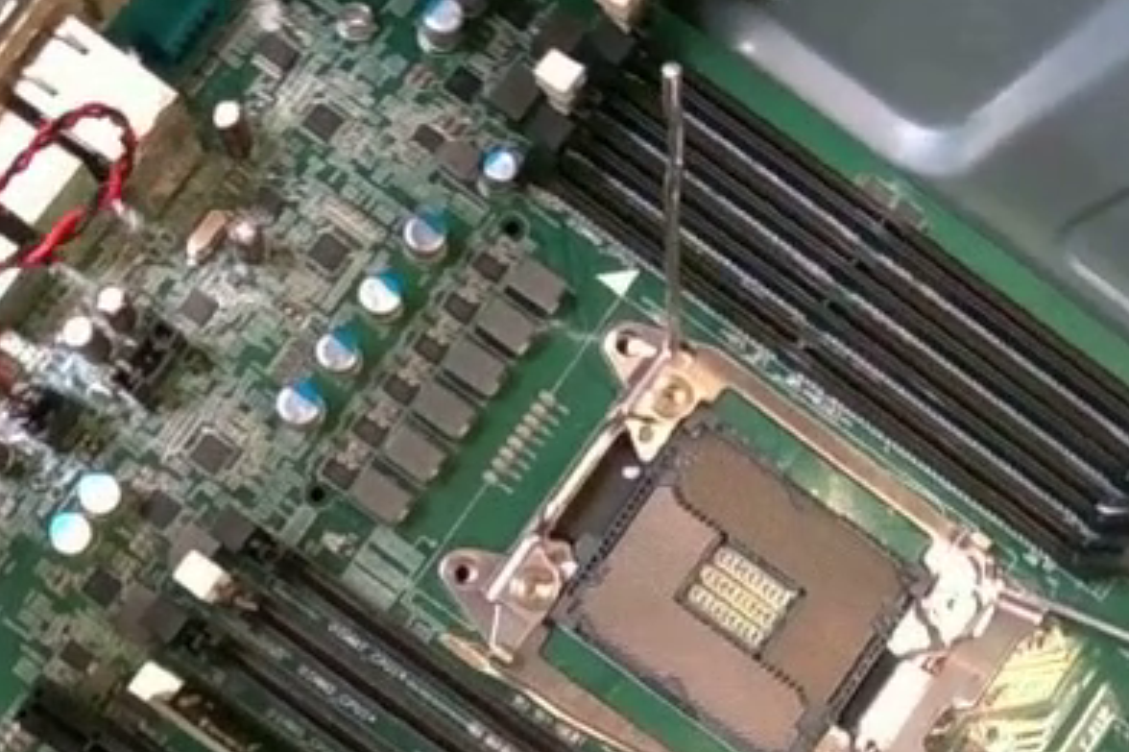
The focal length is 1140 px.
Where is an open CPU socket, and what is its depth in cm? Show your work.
Position in the image: (735, 577)
Edge pixels: (617, 510), (860, 675)
Size in pixels = √((860 - 617)² + (675 - 510)²) = 294 px
Actual size ≈ 5.9 cm
Depth = focal length · actual size / size in pixels = 1140 · 5.9 / 294 = 22.9 cm
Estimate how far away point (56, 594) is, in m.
0.221
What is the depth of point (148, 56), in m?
0.221
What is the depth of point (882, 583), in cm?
22.7
